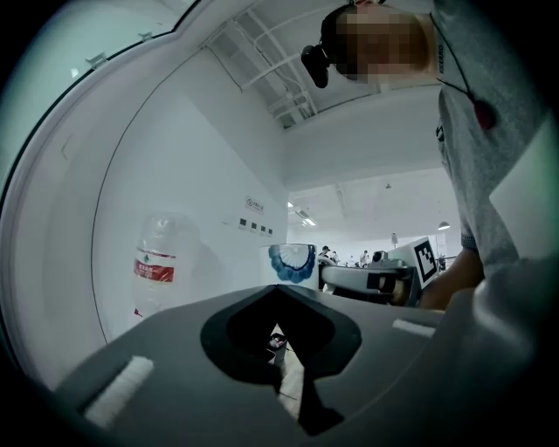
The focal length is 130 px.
For this image, determine the depth of the spot at <312, 141>. In cm, please.
=> about 173 centimeters
Out of the spot at <159, 230> and the spot at <344, 175>, which one is the farther away?
=> the spot at <344, 175>
The spot at <300, 128> further away than the spot at <231, 213>? Yes or no?
=> yes
